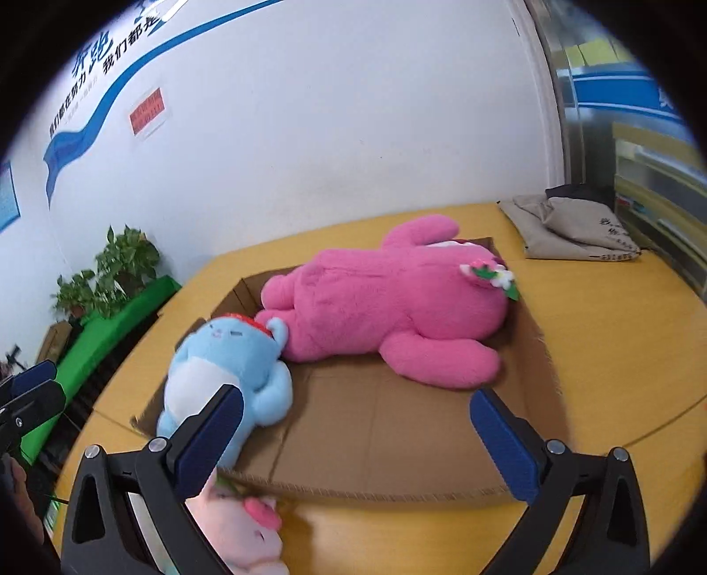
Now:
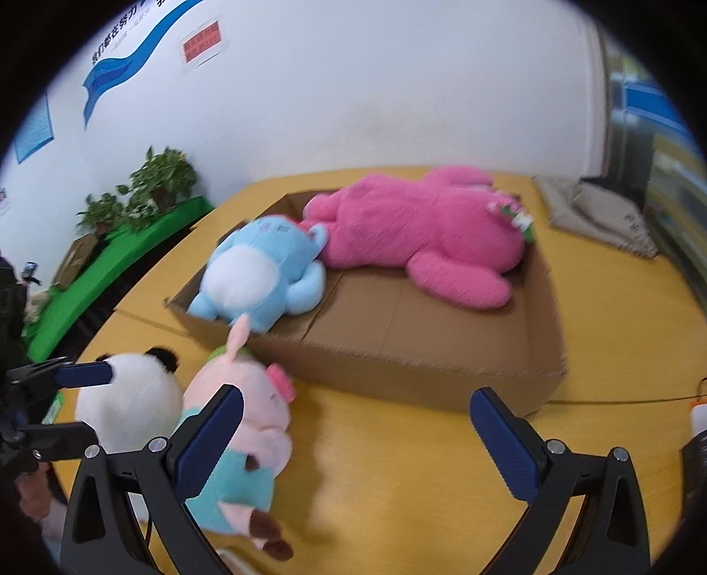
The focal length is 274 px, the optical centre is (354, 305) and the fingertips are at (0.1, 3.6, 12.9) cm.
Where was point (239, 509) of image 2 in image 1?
out of view
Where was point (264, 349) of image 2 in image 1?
[237, 482]
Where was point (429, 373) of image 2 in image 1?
[421, 503]
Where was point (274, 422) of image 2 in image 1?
[263, 556]
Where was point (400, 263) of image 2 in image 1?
[371, 349]
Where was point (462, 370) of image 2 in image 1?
[456, 497]
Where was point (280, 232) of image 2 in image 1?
[235, 337]
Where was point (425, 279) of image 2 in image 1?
[402, 365]
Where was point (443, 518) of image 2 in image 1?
out of view
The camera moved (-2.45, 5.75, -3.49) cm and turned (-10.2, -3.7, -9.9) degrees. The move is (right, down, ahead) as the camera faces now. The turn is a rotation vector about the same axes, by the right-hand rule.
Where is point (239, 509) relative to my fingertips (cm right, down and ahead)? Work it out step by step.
Same point in image 1: out of view, so can't triangulate
Depth by eye ≈ 13.3 cm
Right of the camera ≈ -7.7 cm
Down from the camera ≈ 13.6 cm
From the fingertips = (right, down, depth) - fingertips = (-7.7, 13.6, 13.3) - (0.1, 3.6, 12.9) = (-7.8, 10.0, 0.4) cm
Between the fingers? no
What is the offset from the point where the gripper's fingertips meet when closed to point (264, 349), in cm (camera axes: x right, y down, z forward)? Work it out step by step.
Same point in image 1: (237, 482)
Lens distortion: too large to triangulate
Depth by eye ≈ 26.0 cm
Right of the camera ≈ -9.0 cm
Down from the camera ≈ 4.4 cm
From the fingertips = (right, down, depth) - fingertips = (-9.0, 4.4, 26.0) - (0.1, 3.6, 12.9) = (-9.1, 0.8, 13.1) cm
Between the fingers? no
